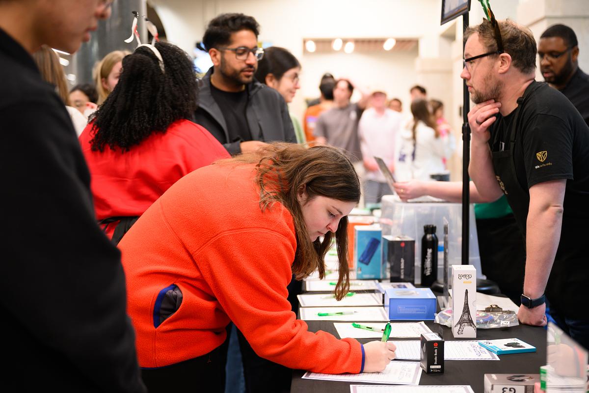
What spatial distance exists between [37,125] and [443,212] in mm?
1957

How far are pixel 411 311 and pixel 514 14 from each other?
260 cm

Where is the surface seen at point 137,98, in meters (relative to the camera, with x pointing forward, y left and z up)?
(1.89, 0.54, 0.34)

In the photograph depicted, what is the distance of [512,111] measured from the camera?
6.29ft

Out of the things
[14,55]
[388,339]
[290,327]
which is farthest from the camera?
[388,339]

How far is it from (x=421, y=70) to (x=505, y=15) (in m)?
7.71

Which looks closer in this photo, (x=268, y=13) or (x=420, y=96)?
(x=420, y=96)

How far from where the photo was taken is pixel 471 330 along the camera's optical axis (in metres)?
1.61

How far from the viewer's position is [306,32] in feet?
36.3

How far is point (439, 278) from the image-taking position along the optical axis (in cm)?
225

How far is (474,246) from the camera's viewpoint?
2379mm

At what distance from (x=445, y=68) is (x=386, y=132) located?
5860mm

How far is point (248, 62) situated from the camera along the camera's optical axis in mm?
2807

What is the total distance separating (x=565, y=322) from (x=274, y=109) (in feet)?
5.73

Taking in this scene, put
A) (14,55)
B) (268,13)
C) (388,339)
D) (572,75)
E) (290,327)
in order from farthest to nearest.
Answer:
(268,13)
(572,75)
(388,339)
(290,327)
(14,55)

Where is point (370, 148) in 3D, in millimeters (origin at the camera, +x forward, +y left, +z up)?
(5684, -792, 497)

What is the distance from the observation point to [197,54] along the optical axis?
1089 centimetres

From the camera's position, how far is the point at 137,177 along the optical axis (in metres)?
1.81

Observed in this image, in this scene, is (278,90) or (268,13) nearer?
(278,90)

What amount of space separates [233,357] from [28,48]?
1973mm

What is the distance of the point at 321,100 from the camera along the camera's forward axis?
21.8ft

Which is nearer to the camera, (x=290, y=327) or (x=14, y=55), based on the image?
(x=14, y=55)

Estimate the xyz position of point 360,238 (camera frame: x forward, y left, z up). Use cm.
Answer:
(231, -28, -18)
